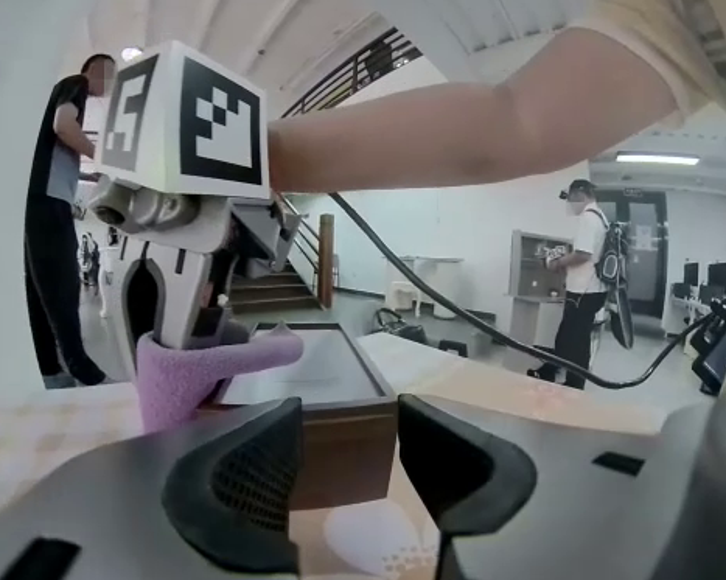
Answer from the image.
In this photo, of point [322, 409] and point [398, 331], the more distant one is point [398, 331].
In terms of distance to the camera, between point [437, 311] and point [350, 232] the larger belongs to point [350, 232].
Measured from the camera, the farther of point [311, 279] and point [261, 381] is point [311, 279].
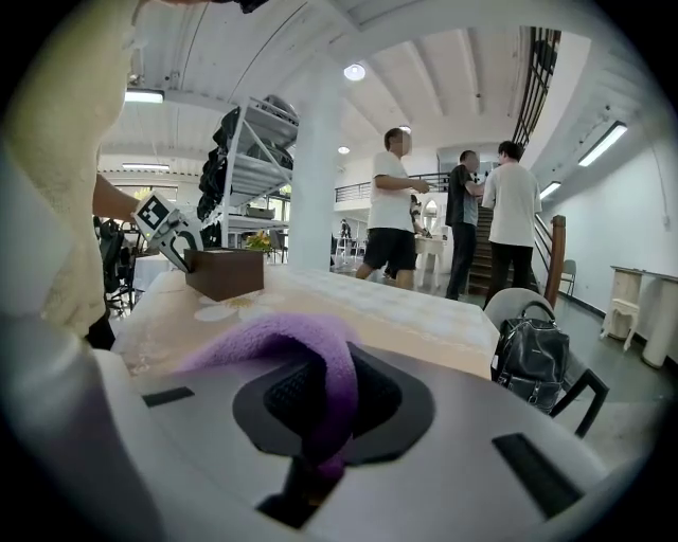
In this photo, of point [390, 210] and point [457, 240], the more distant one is point [457, 240].
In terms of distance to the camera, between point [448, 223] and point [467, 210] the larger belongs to point [448, 223].
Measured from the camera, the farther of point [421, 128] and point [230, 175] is point [421, 128].
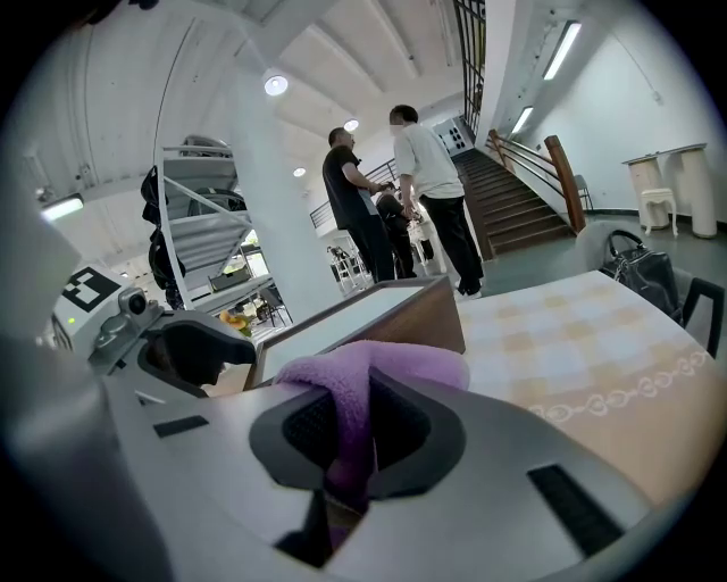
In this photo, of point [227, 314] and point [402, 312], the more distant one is point [227, 314].
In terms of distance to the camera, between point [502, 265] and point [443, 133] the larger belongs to point [443, 133].
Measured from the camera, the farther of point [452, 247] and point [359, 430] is point [452, 247].
